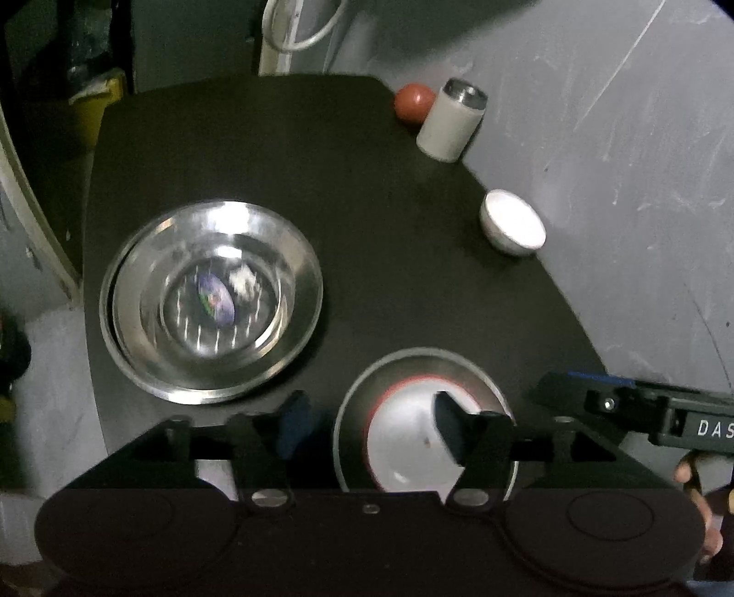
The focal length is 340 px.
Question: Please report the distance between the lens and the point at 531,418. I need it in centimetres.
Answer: 29 centimetres.

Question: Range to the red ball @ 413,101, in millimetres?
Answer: 421 millimetres.

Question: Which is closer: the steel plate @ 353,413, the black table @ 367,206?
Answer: The steel plate.

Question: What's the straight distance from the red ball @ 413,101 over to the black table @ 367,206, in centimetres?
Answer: 21 centimetres.

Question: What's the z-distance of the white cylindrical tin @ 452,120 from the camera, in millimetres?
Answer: 388 millimetres.

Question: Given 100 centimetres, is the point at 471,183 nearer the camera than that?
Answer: Yes.

